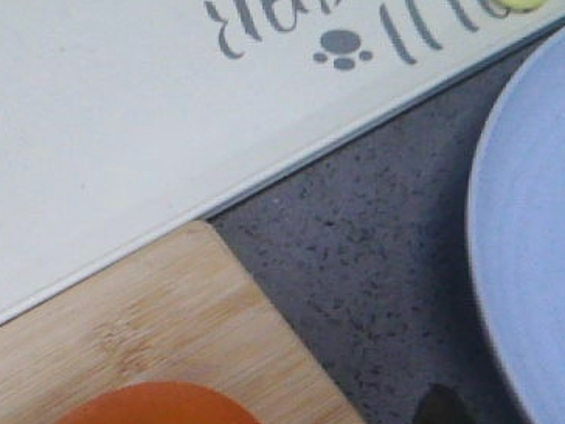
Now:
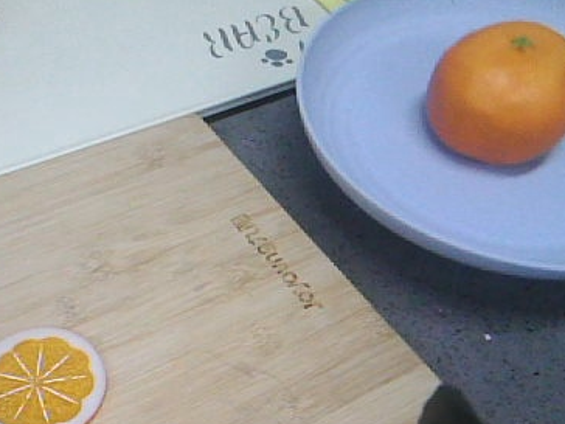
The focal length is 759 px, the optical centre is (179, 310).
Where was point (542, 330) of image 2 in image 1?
out of view
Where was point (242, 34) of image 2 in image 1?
[276, 0]
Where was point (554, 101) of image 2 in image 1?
out of view
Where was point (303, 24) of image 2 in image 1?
out of view
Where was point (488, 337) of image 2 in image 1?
out of view
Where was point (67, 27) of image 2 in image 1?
out of view
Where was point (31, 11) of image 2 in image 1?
out of view
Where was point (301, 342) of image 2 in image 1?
out of view
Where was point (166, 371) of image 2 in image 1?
out of view
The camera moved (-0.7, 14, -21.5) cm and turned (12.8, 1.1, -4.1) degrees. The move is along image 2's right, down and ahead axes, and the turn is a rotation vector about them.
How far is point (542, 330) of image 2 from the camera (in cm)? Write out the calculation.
Match in image 1: out of view, so can't triangulate
Depth ≈ 37.4 cm
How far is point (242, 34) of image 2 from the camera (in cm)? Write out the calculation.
Match in image 1: (276, 0)
Lens distortion: small
Corrected for the turn = (276, 0) rotated by (-12.8, -1.1, 4.1) degrees = (270, 191)
Disparity in y = 191 - 34 = 157 px
Pixels from centre = 191 - 310 = -119 px
Depth = (focal length · move down - pixels from centre · move ahead) / disparity = (759 · 14 - (-119) · (-21.5)) / 157 = (10626 - 2558.5) / 157 = 8067.5 / 157 = 51.4 cm
